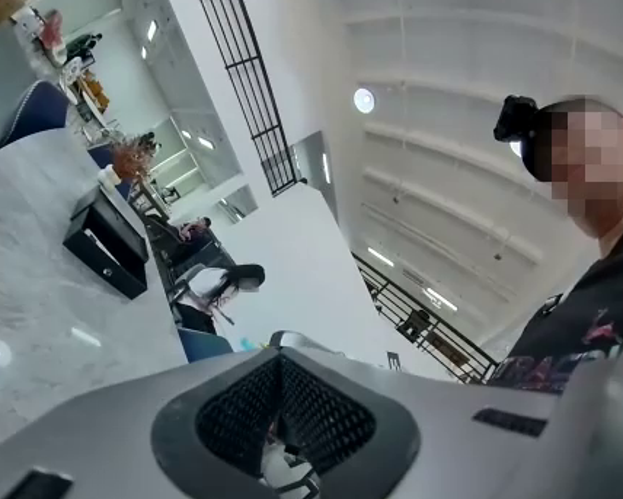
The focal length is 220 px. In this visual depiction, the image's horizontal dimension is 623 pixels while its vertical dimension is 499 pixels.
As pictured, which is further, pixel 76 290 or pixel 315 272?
pixel 315 272

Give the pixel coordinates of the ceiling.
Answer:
(462, 24)

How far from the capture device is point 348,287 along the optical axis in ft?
10.716

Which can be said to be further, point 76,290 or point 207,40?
point 207,40

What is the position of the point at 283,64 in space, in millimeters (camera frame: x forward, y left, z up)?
(3433, 424, 3553)

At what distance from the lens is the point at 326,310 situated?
301.6 centimetres

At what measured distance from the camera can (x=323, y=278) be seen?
10.892 feet

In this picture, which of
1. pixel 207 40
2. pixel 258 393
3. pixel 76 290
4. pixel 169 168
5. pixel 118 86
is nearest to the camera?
pixel 258 393

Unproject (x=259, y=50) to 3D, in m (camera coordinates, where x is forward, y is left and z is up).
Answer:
(3.012, 0.791, 3.573)

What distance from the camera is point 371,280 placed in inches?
214.99

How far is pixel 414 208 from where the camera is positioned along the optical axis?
225.47 inches

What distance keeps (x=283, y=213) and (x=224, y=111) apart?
2218 millimetres

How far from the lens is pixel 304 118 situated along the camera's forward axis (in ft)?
14.647

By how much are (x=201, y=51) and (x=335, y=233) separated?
12.753 feet

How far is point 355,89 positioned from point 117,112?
19.157ft

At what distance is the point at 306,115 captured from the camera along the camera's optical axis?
4439 mm

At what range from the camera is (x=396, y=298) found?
4992 mm

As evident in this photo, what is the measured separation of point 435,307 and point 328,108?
20.241 feet
